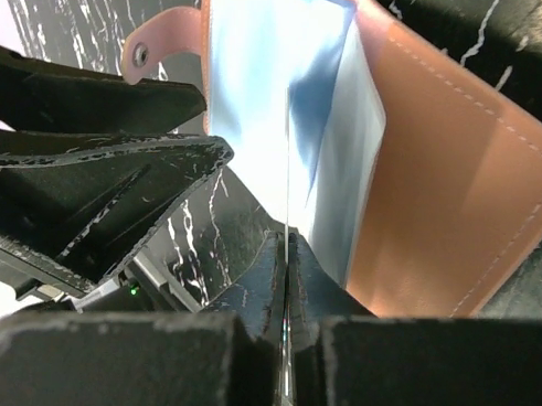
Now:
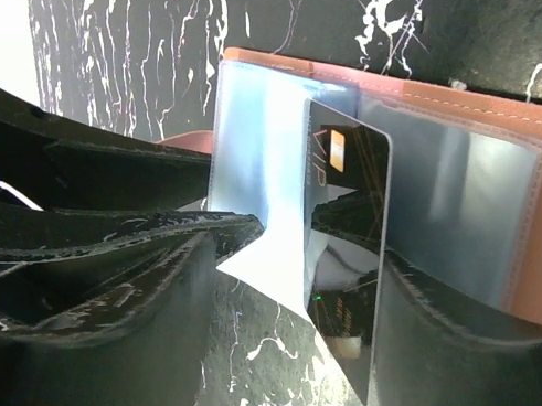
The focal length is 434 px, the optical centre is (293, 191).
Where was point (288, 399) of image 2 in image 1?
hidden
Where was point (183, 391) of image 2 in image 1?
on the gripper
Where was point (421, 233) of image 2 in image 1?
moved
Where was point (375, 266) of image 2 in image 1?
moved
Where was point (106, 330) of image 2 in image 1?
on the gripper
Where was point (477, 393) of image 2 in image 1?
on the gripper
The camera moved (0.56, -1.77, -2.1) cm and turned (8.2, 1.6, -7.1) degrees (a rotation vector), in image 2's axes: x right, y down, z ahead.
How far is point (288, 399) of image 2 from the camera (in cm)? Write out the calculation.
Same point in image 1: hidden, so can't triangulate
Depth ≈ 21.7 cm
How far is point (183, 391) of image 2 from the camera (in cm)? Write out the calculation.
Same point in image 1: it moves with the camera, so can't triangulate
Depth ≈ 10.6 cm
